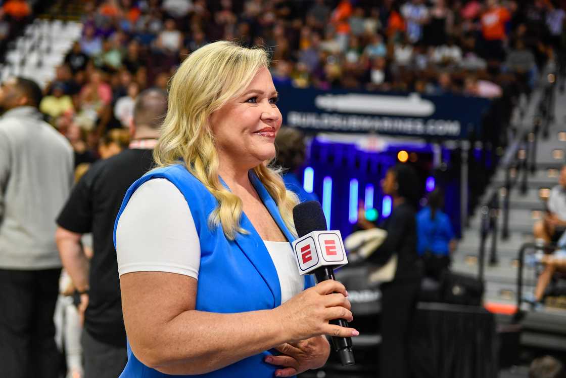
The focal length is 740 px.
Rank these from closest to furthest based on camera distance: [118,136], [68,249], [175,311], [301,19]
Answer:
[175,311] → [68,249] → [118,136] → [301,19]

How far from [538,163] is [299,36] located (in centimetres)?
565

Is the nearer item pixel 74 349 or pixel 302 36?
pixel 74 349

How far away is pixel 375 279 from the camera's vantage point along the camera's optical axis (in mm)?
5664

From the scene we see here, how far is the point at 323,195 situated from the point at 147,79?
376cm

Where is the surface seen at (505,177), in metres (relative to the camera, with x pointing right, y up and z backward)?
(3.22, 0.17, -10.73)

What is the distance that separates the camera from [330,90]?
10688 millimetres

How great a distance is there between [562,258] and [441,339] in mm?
1842

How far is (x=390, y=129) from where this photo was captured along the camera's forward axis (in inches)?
413

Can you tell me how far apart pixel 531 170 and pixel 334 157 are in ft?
10.9

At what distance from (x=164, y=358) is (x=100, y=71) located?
12.4 m

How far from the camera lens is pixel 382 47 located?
44.1 feet

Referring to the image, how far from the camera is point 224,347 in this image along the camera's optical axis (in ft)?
5.41

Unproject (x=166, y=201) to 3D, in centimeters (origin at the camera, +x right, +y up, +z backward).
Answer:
(-27, -3, -172)

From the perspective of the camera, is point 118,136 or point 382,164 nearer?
point 118,136

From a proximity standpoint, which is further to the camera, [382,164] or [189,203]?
[382,164]

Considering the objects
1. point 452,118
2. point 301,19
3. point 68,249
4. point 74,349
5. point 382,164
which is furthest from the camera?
point 301,19

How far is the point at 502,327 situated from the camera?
690cm

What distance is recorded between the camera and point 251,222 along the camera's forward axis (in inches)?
74.8

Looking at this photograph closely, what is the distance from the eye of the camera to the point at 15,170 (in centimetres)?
383

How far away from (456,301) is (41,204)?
4.18 metres

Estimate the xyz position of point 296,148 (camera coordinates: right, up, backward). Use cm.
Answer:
(8, 22, -407)

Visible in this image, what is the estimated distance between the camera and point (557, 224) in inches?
298
